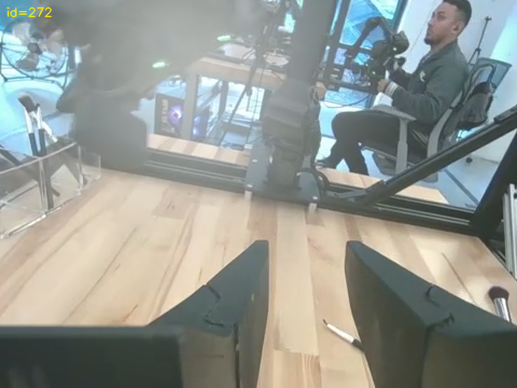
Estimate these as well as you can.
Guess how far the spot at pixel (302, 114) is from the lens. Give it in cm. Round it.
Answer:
50cm
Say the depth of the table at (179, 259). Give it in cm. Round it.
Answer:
42cm
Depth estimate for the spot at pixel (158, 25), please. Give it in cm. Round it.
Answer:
26cm
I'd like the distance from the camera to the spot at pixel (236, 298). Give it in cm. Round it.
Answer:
7cm
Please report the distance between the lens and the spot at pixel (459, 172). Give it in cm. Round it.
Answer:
336cm
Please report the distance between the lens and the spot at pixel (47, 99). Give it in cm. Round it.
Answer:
318cm
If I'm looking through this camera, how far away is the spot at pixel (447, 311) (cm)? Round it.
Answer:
6cm
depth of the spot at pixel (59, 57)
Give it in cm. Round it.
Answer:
361cm
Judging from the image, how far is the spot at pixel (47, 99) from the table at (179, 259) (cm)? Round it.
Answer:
341cm
